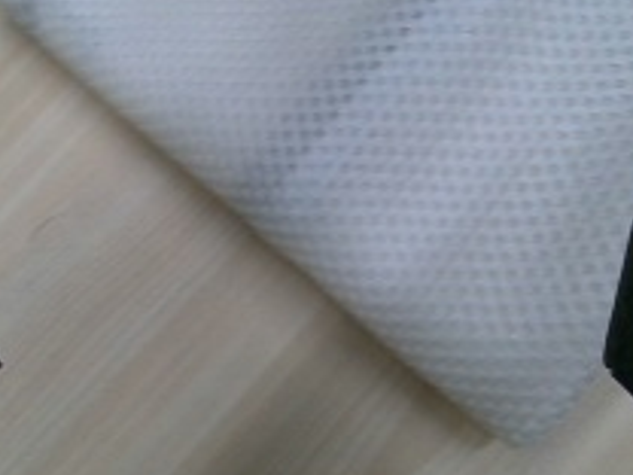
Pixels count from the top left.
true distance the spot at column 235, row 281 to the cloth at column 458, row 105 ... 0.080 metres
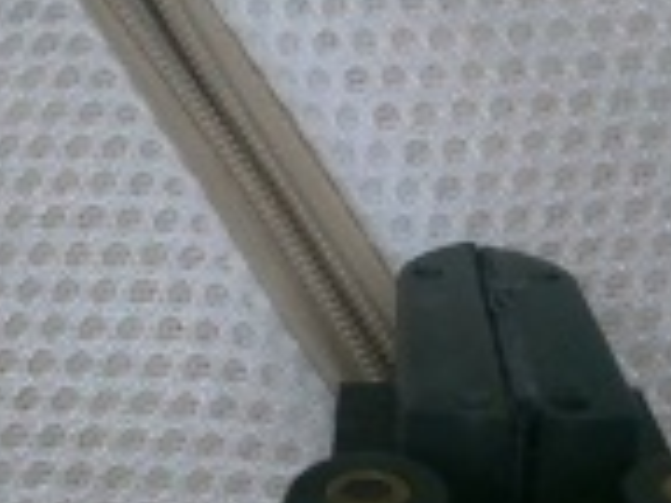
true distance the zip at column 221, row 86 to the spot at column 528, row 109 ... 0.036 metres
